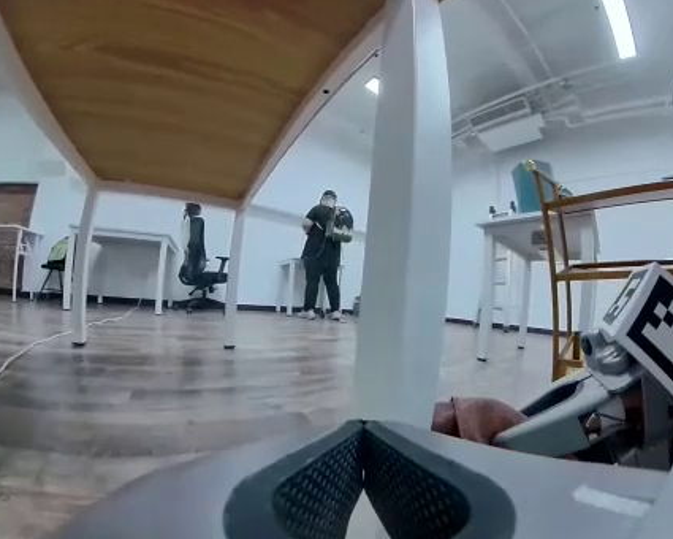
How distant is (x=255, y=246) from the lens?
3.252 m

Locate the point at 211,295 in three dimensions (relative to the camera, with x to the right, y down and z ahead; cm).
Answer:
(-159.4, 29.8, 288.2)

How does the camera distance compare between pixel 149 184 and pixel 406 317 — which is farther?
pixel 149 184

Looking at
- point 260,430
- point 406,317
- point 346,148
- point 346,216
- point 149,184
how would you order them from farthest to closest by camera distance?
point 346,148 > point 346,216 > point 149,184 > point 260,430 > point 406,317

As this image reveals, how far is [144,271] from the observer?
253.5 cm

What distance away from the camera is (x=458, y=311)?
3.566 meters

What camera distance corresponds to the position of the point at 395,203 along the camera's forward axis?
17.1 cm

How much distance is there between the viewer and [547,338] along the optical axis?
198.8 cm

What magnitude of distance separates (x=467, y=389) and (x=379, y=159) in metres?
0.790

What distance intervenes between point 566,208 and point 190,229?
111.75 inches

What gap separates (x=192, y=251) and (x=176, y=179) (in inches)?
65.82

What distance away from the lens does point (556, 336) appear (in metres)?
0.547

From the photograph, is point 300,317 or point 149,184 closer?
point 149,184

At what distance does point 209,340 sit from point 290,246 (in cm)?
241.6

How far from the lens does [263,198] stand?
127.96 inches

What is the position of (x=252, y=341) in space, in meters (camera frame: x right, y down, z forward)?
(-0.471, 0.388, 1.255)

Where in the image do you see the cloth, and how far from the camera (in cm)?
(482,417), 16.0 cm

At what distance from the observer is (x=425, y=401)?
0.153m
